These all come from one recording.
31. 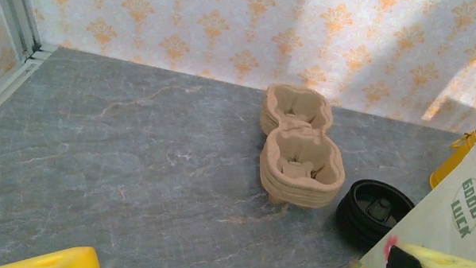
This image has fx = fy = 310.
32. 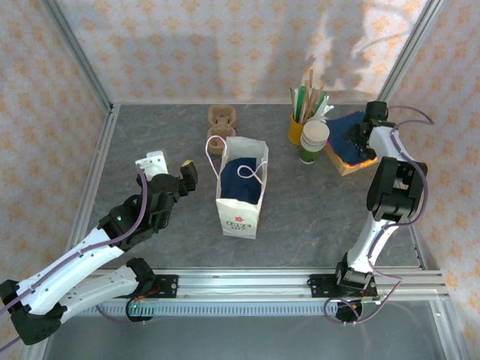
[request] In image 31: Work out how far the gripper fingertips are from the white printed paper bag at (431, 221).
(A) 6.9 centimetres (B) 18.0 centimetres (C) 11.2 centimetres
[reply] (B) 18.0 centimetres
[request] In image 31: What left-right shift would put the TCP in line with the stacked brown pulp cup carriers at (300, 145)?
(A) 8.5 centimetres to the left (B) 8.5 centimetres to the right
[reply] (B) 8.5 centimetres to the right
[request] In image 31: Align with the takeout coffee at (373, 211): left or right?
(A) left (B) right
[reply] (B) right
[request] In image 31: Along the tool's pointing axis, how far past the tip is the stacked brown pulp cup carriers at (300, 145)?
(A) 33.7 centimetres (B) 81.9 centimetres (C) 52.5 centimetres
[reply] (A) 33.7 centimetres
